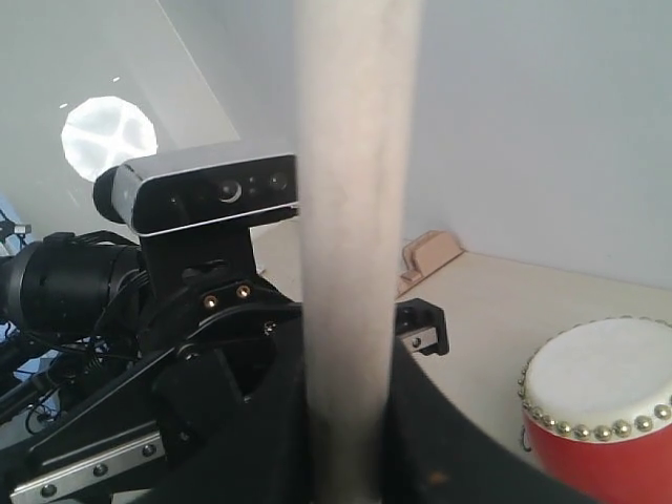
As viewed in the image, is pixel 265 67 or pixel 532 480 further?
pixel 265 67

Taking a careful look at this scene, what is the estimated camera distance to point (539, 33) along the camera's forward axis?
0.530 m

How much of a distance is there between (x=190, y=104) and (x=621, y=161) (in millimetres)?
1259

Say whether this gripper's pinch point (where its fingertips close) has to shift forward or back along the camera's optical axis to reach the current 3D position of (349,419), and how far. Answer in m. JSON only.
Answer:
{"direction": "back", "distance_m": 0.041}

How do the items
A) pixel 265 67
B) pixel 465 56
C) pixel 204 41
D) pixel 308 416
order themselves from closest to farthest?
pixel 308 416
pixel 465 56
pixel 265 67
pixel 204 41

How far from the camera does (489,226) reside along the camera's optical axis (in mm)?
790

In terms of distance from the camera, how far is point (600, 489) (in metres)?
0.336

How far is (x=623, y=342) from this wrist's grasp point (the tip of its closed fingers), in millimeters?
318

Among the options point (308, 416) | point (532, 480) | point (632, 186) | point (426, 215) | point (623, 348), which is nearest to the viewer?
point (532, 480)

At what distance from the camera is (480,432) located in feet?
0.255

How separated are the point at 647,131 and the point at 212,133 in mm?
1264

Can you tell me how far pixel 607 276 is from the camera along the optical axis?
633mm

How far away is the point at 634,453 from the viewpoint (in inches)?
12.21

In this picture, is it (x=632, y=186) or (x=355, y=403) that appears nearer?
(x=355, y=403)

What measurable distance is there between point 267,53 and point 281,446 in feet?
3.656

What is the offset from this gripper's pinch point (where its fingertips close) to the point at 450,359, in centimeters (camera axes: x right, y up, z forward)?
(14.3, -12.6, 52.9)

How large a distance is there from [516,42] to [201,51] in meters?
1.091

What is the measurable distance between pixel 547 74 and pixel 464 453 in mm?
555

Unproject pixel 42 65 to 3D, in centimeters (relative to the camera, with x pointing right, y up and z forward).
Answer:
(-81.7, 46.5, 146.0)

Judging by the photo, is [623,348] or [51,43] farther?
[51,43]

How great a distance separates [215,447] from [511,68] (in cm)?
59.3

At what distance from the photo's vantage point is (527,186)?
0.668 meters

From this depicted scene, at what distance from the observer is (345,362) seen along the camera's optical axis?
0.074 m

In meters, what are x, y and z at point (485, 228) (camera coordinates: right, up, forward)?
(0.232, 0.006, 0.800)

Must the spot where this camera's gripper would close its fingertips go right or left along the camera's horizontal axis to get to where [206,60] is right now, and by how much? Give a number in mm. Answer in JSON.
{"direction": "left", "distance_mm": 359}

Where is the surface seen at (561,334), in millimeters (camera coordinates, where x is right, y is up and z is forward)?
(178, -81, 410)

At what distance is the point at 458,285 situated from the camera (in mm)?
815
